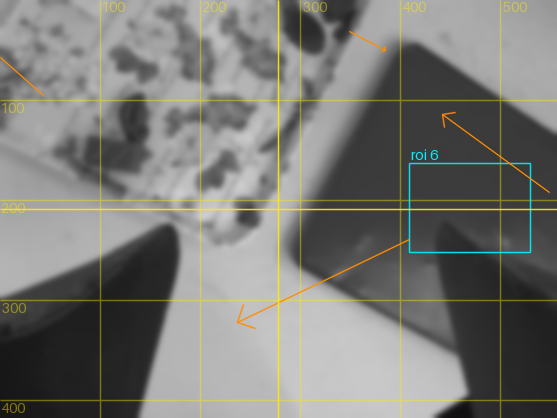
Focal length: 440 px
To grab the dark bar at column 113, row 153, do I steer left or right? Left
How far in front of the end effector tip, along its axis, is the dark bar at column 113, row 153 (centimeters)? 12.0 cm
